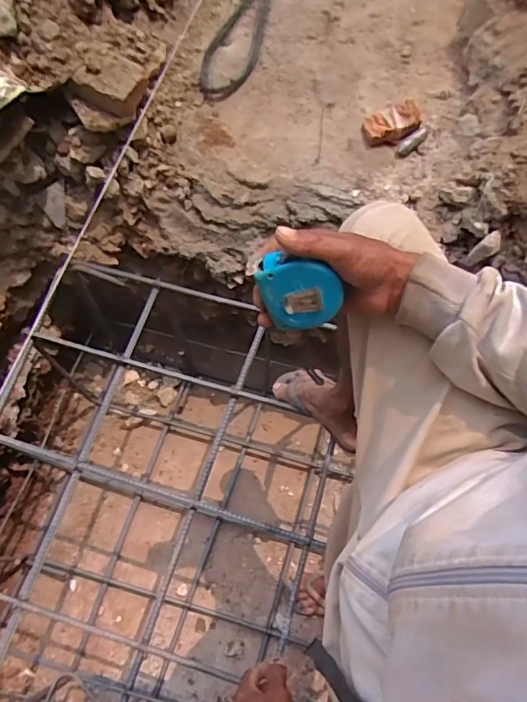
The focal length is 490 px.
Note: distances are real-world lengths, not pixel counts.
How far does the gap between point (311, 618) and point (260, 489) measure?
0.372 m

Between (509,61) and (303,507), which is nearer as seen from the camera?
(509,61)

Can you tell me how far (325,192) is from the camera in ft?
3.294

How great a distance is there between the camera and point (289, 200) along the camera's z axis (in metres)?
1.014

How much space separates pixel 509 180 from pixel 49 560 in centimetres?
140.1

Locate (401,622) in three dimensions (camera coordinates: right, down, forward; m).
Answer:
(0.085, 0.166, 0.283)

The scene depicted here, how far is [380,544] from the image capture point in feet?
1.389

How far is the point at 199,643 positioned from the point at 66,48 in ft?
4.374

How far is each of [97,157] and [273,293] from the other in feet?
2.398

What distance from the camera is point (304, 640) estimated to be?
121.8 cm

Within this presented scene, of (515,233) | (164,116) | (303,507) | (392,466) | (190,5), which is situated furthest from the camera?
(303,507)

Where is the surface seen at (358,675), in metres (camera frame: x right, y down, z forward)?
(0.080, 0.274, 0.387)

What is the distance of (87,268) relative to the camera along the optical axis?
42.38 inches

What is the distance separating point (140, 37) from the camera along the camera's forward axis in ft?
3.345

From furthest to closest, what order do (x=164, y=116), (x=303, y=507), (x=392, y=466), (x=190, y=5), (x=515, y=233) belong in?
(x=303, y=507) > (x=190, y=5) > (x=164, y=116) > (x=515, y=233) > (x=392, y=466)

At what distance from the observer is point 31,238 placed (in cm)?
111.4

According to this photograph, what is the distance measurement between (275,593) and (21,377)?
2.853 ft

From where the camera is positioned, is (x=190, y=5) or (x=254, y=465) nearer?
(x=190, y=5)

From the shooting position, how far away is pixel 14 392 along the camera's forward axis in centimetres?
122.5

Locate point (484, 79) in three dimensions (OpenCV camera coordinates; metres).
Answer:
(0.432, -0.523, 1.007)

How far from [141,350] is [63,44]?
82.6 centimetres

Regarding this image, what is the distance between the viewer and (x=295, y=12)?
46.70 inches

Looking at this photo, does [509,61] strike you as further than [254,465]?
No
